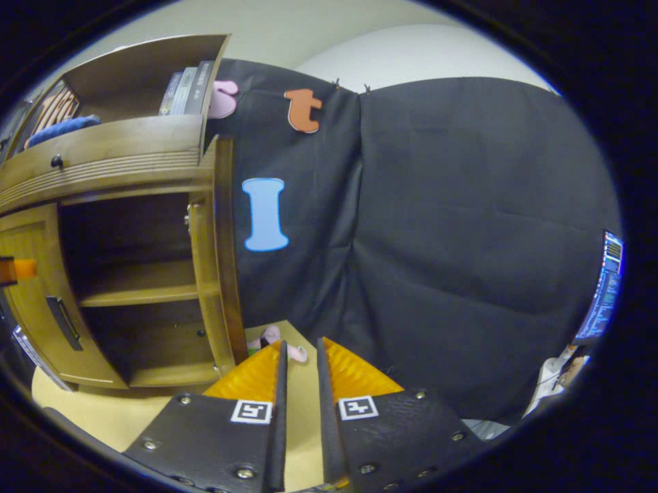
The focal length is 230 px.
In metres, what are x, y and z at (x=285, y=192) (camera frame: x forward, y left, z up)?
(0.781, 0.158, 0.232)

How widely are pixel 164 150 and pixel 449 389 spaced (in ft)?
3.989

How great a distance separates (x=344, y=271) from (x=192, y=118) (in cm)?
91.0

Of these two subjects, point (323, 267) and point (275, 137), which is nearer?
point (275, 137)

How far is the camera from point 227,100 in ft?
1.885

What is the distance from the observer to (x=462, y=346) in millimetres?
625

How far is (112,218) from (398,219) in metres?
1.034

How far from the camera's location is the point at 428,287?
750 millimetres

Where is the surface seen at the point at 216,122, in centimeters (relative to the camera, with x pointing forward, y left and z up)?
(57.9, 37.1, 50.8)

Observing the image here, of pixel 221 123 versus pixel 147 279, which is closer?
pixel 147 279

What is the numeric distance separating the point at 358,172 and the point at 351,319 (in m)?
0.821

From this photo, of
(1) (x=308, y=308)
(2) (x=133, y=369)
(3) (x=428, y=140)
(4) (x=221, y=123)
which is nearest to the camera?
(2) (x=133, y=369)

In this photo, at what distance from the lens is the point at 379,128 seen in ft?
2.831

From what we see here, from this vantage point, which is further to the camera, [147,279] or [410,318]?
[410,318]

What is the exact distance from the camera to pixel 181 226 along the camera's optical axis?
583mm

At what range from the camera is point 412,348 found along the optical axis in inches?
30.69

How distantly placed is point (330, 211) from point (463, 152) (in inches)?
24.21

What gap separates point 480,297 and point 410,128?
2.542ft

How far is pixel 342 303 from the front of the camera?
105.7 cm

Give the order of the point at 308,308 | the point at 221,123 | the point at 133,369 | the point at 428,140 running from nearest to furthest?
the point at 133,369, the point at 221,123, the point at 428,140, the point at 308,308

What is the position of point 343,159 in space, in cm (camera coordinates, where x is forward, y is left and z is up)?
(90.7, -7.4, 43.7)

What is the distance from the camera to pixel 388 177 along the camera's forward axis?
2.823 ft

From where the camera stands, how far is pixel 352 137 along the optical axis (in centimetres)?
92.0
